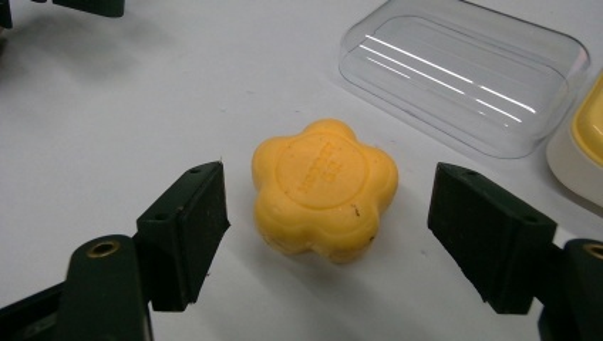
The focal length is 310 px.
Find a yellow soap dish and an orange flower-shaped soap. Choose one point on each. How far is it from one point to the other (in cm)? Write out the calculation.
Yellow soap dish: pixel (589, 134), depth ≈ 13.0 cm
Orange flower-shaped soap: pixel (323, 188), depth ≈ 12.3 cm
Gap in the image plane ≈ 11.6 cm
Depth gap = 13.0 - 12.3 = 0.7 cm
Distance = √(gap in the image plane² + depth gap²) = √(11.6² + 0.7²) = 11.6 cm
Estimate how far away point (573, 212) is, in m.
0.15
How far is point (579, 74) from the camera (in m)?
0.20
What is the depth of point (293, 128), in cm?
18.6
